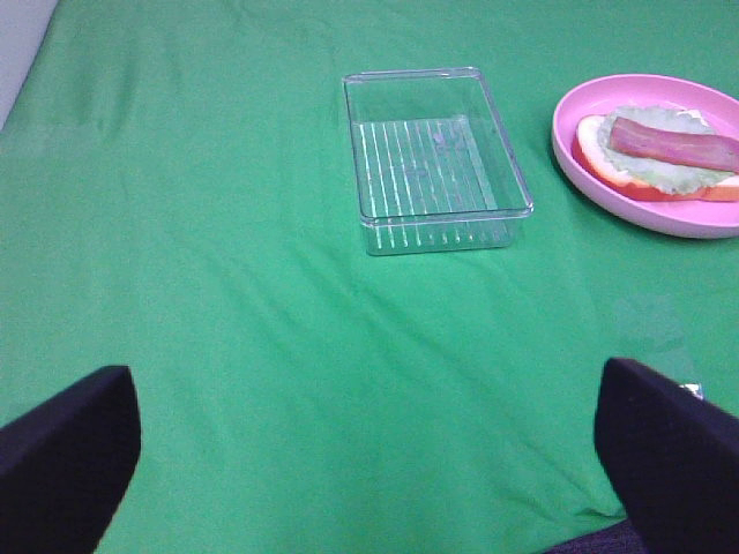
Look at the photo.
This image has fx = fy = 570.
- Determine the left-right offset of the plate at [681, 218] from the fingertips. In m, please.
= right by 0.252
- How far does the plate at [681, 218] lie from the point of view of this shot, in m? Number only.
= 0.452
